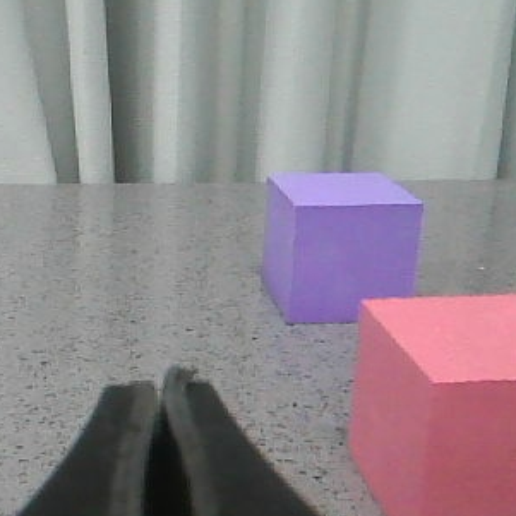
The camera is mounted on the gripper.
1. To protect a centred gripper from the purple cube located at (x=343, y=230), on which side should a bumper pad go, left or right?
Right
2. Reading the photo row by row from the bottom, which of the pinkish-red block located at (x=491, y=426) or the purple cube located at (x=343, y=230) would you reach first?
The pinkish-red block
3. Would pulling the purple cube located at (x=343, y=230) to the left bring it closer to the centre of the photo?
Yes
